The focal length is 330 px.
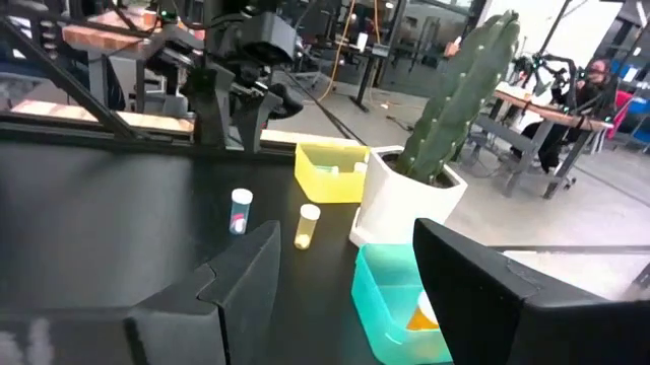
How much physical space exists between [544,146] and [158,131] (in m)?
3.268

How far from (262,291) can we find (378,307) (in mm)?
281

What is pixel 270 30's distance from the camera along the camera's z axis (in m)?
0.314

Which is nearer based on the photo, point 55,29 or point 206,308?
point 206,308

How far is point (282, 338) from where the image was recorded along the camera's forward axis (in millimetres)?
337

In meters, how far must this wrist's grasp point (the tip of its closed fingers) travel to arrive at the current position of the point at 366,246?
0.298

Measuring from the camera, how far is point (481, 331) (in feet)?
0.233

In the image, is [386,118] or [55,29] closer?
[55,29]

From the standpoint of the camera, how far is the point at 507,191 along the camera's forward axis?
2.981m

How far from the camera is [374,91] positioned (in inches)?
203.99

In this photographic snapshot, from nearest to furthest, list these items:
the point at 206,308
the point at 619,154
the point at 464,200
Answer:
the point at 206,308 → the point at 464,200 → the point at 619,154

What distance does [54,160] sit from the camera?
0.504 meters

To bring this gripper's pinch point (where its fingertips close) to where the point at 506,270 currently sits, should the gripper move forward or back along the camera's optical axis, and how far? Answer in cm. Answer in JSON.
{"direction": "back", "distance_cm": 4.0}

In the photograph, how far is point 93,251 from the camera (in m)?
0.374

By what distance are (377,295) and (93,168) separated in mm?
466

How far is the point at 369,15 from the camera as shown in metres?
4.135

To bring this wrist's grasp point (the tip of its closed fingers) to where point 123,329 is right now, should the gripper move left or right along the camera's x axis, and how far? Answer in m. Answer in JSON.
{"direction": "left", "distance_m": 0.032}

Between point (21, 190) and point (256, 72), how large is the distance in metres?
0.360

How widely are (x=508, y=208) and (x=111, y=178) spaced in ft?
9.545

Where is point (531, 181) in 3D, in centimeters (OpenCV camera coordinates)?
(214.0, 1.7, 336.1)

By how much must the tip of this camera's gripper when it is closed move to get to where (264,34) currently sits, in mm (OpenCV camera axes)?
(-65, -156, 203)

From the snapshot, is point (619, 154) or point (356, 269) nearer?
point (356, 269)

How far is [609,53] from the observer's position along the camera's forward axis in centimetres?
463.9

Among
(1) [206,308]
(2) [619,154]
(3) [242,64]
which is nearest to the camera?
(1) [206,308]

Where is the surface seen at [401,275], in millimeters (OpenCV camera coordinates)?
(104, 125, 436)

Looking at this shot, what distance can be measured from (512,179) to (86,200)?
3194 millimetres

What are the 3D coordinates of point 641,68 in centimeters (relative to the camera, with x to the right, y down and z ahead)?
(439.4, -154.2, 452.2)
